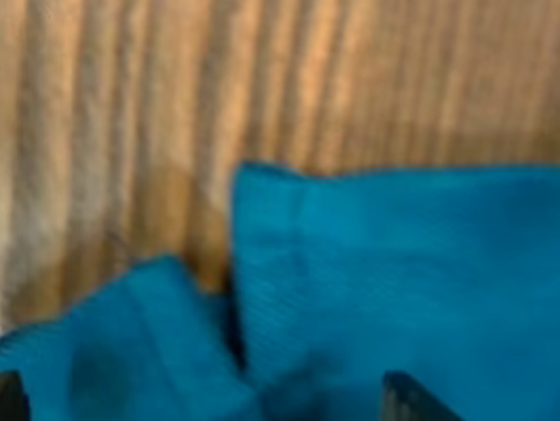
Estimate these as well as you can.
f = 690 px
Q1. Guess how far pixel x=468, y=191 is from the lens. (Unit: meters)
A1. Around 0.112 m.

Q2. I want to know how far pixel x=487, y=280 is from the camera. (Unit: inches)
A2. Looks like 4.7 in.

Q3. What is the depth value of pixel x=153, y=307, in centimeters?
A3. 11.1 cm.

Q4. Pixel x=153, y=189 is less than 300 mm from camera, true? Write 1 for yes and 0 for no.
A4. 1

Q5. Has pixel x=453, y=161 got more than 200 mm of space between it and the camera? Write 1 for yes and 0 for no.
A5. 0

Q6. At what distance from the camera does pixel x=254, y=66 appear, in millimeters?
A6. About 101 mm.

